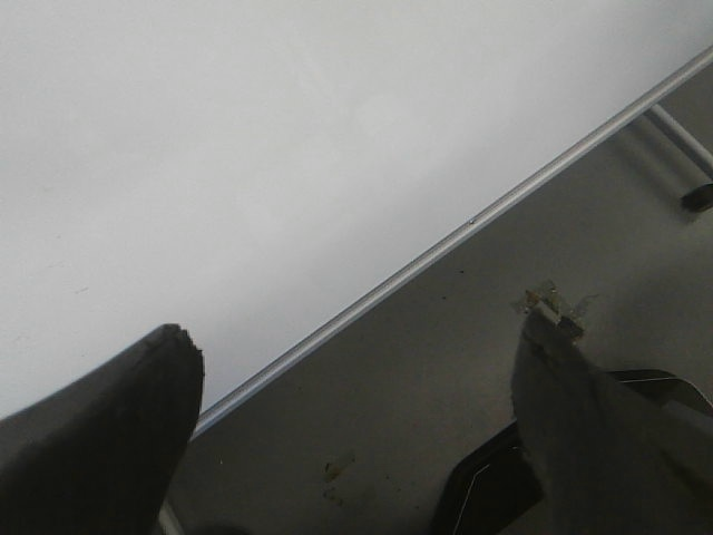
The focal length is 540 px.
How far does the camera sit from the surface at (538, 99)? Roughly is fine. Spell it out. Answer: four hundred thirty-three millimetres
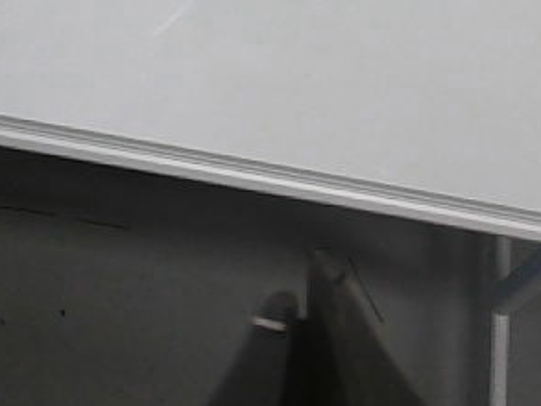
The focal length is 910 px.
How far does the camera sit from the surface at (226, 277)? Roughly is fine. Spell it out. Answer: one thousand one hundred sixty-seven millimetres
